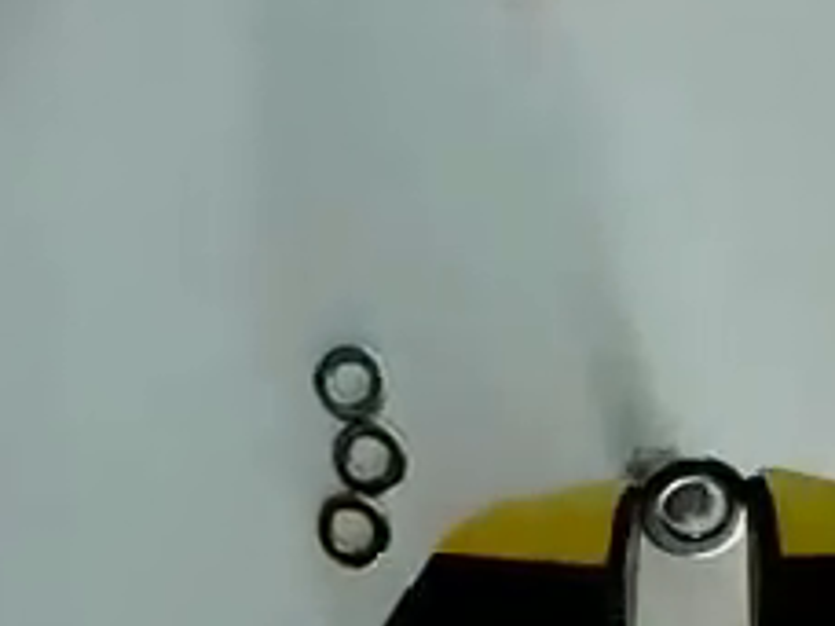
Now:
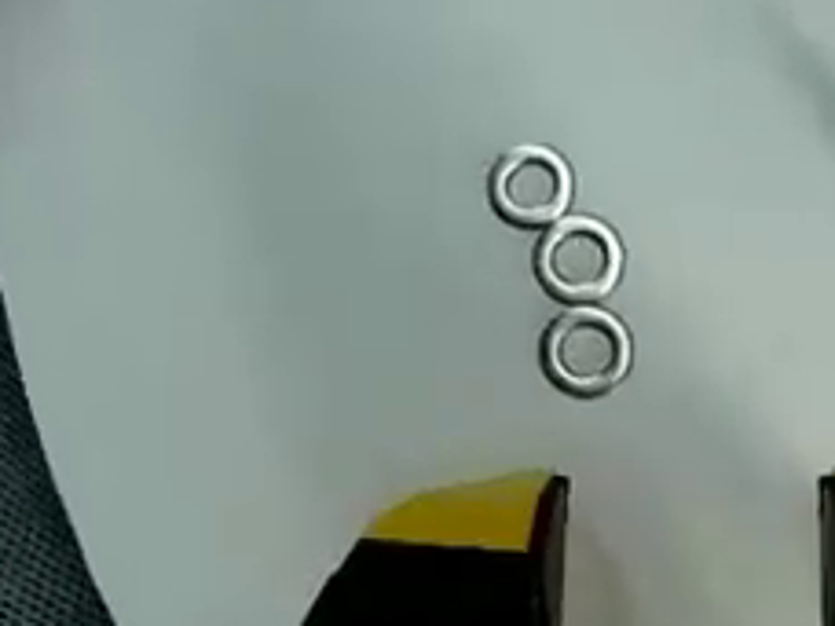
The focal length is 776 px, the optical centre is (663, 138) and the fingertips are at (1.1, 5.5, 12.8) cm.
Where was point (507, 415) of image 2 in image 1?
[283, 553]
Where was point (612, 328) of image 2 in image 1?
[381, 518]
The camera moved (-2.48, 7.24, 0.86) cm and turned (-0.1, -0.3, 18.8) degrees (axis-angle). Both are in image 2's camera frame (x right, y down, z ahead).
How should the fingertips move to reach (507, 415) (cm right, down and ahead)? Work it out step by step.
In image 1: (283, 553)
Lens distortion: too large to triangulate
Depth by eye ≈ 15.2 cm
Right of the camera ≈ -3.3 cm
Down from the camera ≈ 5.8 cm
From the fingertips = (right, down, depth) - fingertips = (-3.3, 5.8, 15.2) - (1.1, 5.5, 12.8) = (-4.4, 0.3, 2.4) cm
Would the fingertips close on that exact spot? no
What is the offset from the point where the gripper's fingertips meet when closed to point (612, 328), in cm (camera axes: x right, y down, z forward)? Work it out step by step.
In image 1: (381, 518)
Lens distortion: too large to triangulate
Depth by eye ≈ 15.9 cm
Right of the camera = (x - centre x) · depth / focal length = (612 - 663) · 15.9 / 776 = -1.0 cm
Down from the camera = (y - centre y) · depth / focal length = (328 - 138) · 15.9 / 776 = 3.9 cm
From the fingertips = (right, down, depth) - fingertips = (-1.0, 3.9, 15.9) - (1.1, 5.5, 12.8) = (-2.1, -1.6, 3.1) cm
Would the fingertips close on that exact spot? no
